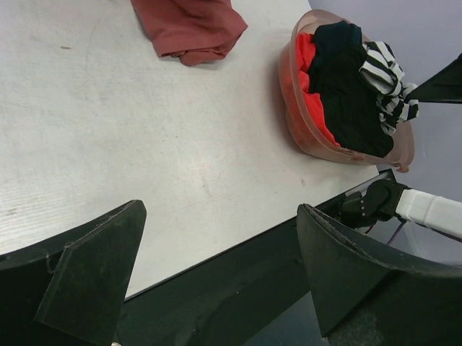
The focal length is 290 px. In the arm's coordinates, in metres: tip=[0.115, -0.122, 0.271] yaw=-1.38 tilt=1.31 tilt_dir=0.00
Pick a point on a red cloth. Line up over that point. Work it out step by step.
Red cloth: pixel (198, 32)
Going straight down, the gripper lands at: (107, 250)
Error right in the image ≈ 0.075 m
Error up in the image ≈ 0.358 m
Image right, in the arm's axes = (cos(yaw), sin(yaw)) = (cos(-1.38), sin(-1.38)) = (0.190, -0.982)
Image up, in the arm's axes = (-sin(yaw), cos(yaw)) = (0.982, 0.190)
Move = error right × image right + error up × image up = 0.075 × (0.190, -0.982) + 0.358 × (0.982, 0.190) = (0.366, -0.006) m
New position = tip + move = (0.115, -0.122) + (0.366, -0.006) = (0.481, -0.128) m
Length of the move = √(0.366² + (-0.006)²) = 0.366 m
Lined up to begin with (within 0.02 m)? 0.366 ≥ 0.02, so no
